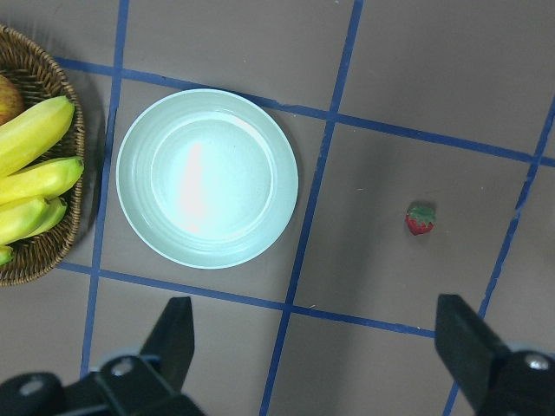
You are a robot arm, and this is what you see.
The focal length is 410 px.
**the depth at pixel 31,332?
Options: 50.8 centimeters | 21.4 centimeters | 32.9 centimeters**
50.8 centimeters

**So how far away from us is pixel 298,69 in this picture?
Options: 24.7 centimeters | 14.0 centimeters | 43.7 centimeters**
43.7 centimeters

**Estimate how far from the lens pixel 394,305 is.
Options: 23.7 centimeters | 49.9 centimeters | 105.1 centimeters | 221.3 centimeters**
49.9 centimeters

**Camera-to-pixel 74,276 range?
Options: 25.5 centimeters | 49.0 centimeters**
49.0 centimeters

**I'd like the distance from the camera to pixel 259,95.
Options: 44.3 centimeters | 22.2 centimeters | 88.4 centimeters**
44.3 centimeters

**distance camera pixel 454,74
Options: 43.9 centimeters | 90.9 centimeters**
43.9 centimeters

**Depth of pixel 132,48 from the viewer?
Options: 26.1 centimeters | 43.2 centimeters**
43.2 centimeters

